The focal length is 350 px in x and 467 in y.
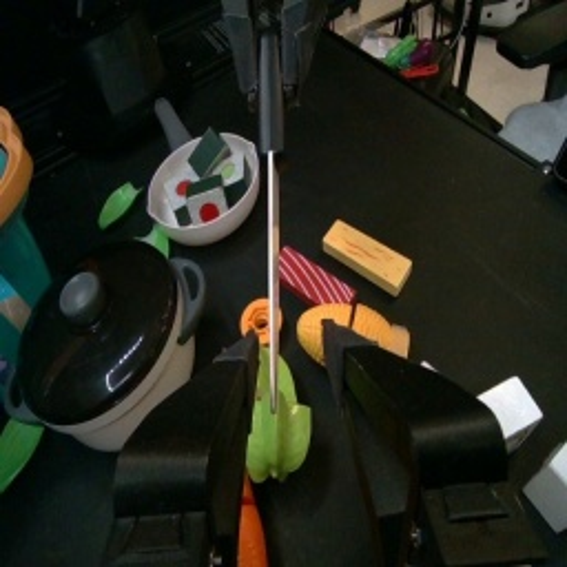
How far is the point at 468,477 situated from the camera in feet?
0.23

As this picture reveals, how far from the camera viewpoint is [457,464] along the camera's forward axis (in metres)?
0.07
